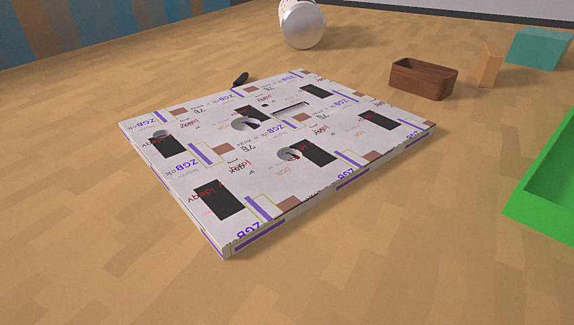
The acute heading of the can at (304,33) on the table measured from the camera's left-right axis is 87 degrees.
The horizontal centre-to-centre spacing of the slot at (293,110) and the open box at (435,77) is 16.4 centimeters.
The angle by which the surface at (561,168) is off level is 0 degrees.
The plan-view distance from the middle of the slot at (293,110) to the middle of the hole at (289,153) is 7.3 centimeters.
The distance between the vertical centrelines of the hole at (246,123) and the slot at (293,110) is 4.9 centimeters.
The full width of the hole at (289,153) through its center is 2.0 centimeters.
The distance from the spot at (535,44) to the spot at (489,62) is 11.9 centimeters.
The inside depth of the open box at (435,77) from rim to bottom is 2.3 centimeters.
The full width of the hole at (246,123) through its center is 2.7 centimeters.
